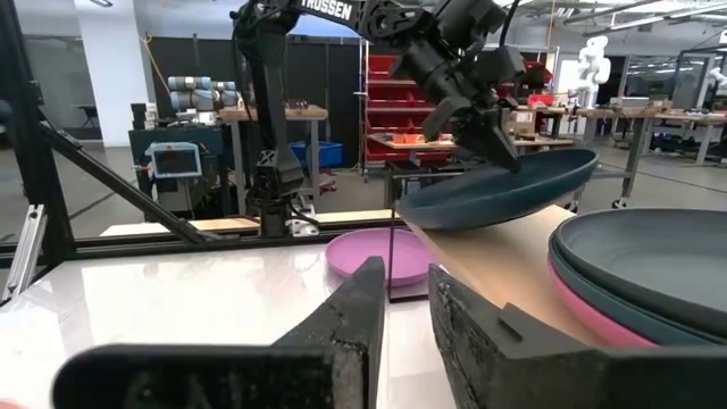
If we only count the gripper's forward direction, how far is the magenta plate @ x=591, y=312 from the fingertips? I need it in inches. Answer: 2.3
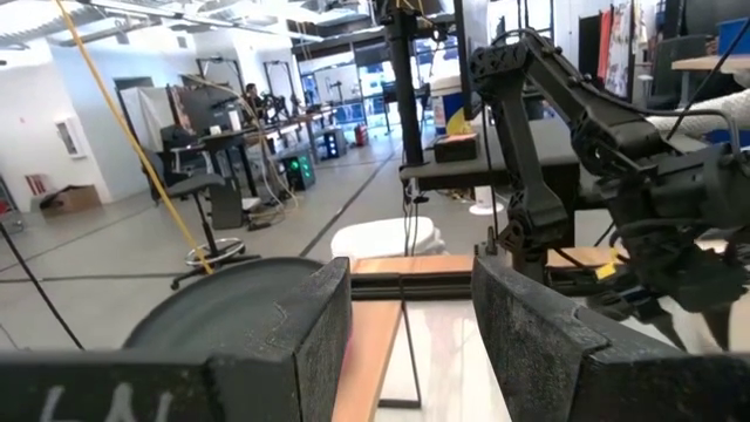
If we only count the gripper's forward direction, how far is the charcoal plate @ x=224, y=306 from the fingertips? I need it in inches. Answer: 8.9
